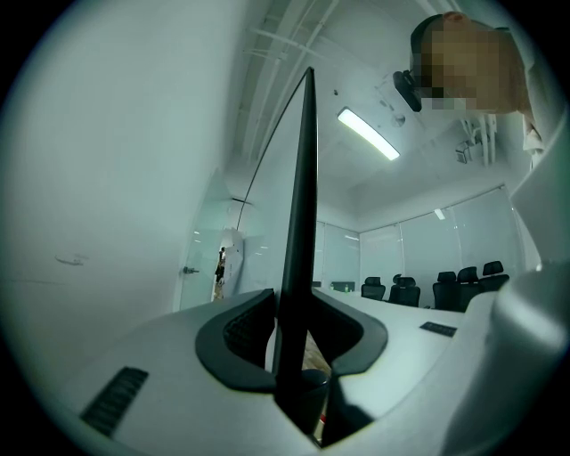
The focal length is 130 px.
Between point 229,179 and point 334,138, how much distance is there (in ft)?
6.790

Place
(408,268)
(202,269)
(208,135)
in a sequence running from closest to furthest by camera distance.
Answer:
(208,135), (202,269), (408,268)

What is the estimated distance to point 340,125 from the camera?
73.54 inches

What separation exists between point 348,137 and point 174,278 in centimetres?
332.0

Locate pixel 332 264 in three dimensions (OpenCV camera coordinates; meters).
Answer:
(1.045, 0.866, 2.839)

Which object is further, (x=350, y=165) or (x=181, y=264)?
(x=350, y=165)

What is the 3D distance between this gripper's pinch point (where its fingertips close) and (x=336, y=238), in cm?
315.5

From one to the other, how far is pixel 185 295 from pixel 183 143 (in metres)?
1.507

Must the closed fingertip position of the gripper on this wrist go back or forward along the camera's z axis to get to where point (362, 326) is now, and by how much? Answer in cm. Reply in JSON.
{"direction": "back", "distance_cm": 4.9}

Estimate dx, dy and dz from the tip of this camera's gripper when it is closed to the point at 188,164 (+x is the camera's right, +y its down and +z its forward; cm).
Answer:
(-83.0, -56.9, 82.6)

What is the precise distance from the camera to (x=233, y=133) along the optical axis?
1988 mm

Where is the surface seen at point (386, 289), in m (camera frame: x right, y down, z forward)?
(2.187, 1.382, 2.345)

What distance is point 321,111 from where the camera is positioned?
1719 millimetres

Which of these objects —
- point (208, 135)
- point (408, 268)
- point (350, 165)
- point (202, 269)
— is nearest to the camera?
point (208, 135)

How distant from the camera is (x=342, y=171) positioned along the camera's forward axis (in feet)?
9.770

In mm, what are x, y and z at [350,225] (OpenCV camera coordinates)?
(1668, 14, 3267)

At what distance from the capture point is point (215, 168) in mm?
1683

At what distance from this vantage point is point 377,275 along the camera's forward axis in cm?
263.9

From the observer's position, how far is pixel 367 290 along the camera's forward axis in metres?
2.155

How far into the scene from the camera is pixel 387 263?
2488 millimetres

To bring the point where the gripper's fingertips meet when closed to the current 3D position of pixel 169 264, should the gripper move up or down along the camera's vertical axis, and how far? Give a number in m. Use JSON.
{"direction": "down", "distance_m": 0.288}

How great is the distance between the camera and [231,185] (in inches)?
92.47

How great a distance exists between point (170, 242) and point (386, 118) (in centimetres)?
336.0

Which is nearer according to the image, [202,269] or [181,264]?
[181,264]

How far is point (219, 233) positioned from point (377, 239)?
3380 mm

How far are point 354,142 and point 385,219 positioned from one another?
1859mm

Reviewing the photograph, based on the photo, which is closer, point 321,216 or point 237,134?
point 237,134
